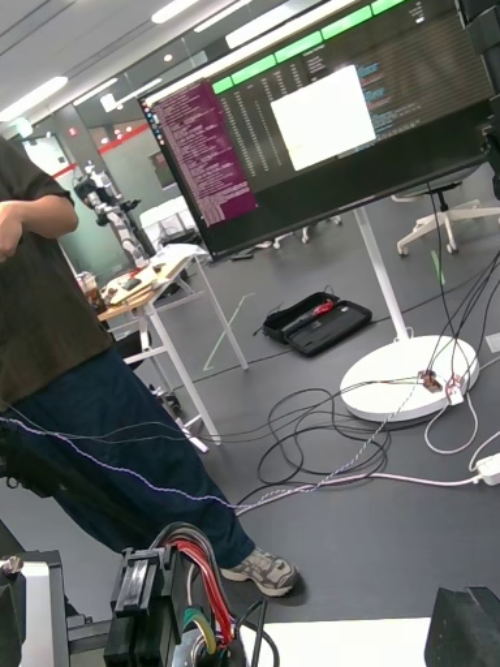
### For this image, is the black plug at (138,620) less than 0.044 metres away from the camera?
No.

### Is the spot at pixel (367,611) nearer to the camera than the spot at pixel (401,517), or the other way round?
the spot at pixel (367,611)

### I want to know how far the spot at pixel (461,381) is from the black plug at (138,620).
It's about 1.64 metres.

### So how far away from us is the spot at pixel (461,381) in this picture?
About 1.58 metres from the camera.

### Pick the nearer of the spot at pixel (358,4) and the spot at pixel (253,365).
The spot at pixel (358,4) is the nearer one.

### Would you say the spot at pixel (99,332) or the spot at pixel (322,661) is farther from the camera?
The farther one is the spot at pixel (99,332).

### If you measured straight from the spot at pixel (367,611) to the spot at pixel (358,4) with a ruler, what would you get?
The distance is about 1.56 metres.

